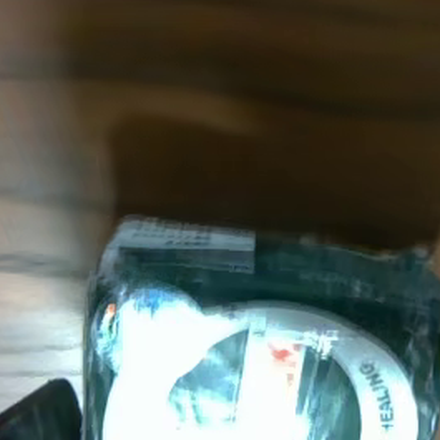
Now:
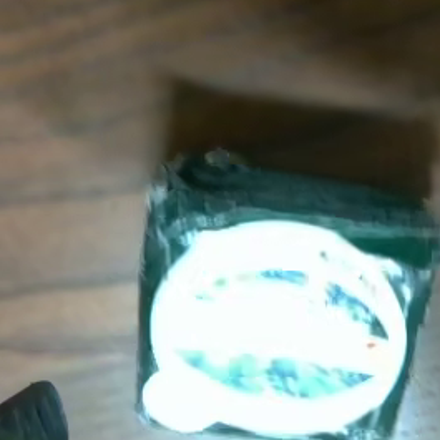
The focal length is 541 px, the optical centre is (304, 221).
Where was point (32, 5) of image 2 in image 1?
out of view
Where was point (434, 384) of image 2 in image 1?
out of view
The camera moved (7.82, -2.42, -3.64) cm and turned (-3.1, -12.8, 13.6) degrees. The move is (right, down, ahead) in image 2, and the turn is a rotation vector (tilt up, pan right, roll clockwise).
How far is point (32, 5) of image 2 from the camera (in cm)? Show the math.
Match in image 1: out of view, so can't triangulate
Estimated depth ≈ 12.0 cm
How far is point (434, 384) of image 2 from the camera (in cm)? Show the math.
Match in image 1: out of view, so can't triangulate
Estimated depth ≈ 15.4 cm
